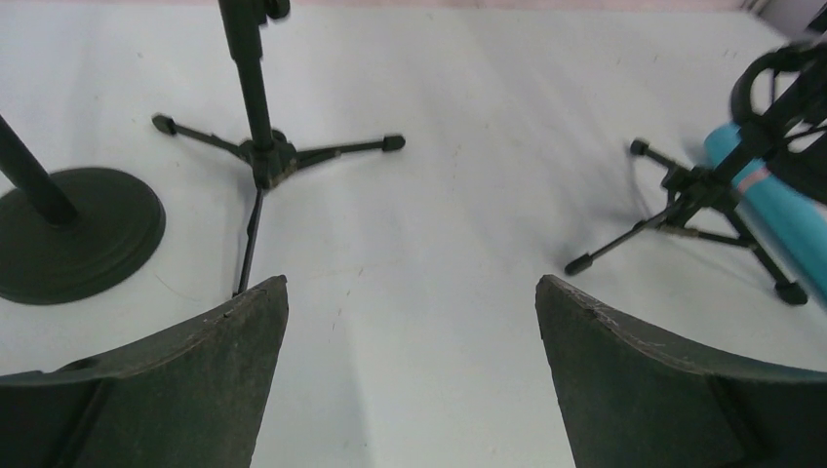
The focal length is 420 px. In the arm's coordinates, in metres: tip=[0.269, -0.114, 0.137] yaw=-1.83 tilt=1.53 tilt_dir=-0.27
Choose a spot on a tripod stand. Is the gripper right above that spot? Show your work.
Tripod stand: pixel (268, 153)
Going straight down, the gripper lands at: (386, 399)
Error right in the picture ~ -0.095 m
Error up in the picture ~ 0.157 m
Picture right, in the arm's axes = (cos(yaw), sin(yaw)) = (cos(-1.83), sin(-1.83)) = (-0.256, -0.967)
Picture up, in the arm's axes = (-sin(yaw), cos(yaw)) = (0.967, -0.256)
Move = error right * picture right + error up * picture up = -0.095 * (-0.256, -0.967) + 0.157 * (0.967, -0.256) = (0.176, 0.052) m
New position = tip + move = (0.269, -0.114) + (0.176, 0.052) = (0.445, -0.062) m
Length of the move = sqrt(0.176**2 + 0.052**2) = 0.184 m
Lined up (within 0.02 m)? 0.184 >= 0.02, so no
